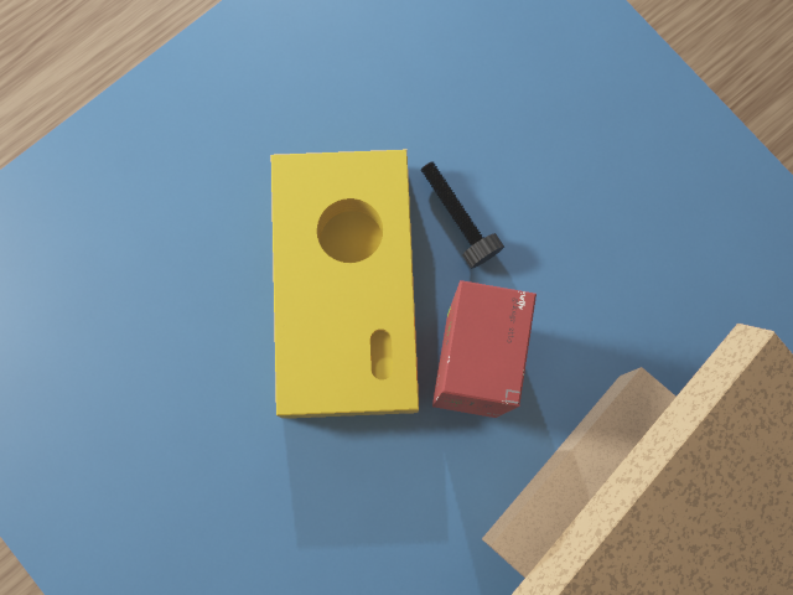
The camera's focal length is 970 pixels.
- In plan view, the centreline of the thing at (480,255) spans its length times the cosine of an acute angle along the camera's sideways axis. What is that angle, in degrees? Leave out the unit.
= 58
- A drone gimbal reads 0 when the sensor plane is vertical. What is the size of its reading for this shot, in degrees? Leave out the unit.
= 80
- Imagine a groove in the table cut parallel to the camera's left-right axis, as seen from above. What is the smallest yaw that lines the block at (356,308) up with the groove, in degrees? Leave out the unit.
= 88
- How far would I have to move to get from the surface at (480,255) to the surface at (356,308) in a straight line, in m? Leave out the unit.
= 0.064
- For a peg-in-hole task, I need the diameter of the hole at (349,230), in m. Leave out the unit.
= 0.031
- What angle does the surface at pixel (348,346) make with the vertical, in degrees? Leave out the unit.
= 90
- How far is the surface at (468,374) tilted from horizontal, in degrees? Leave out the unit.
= 0
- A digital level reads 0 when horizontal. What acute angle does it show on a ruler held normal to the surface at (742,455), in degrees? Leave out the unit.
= 65
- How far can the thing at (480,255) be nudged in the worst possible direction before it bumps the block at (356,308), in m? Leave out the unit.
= 0.007
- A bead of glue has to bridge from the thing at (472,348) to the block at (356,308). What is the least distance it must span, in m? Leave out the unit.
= 0.007
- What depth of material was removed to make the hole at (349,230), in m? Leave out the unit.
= 0.022
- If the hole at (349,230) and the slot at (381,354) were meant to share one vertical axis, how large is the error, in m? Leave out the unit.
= 0.059
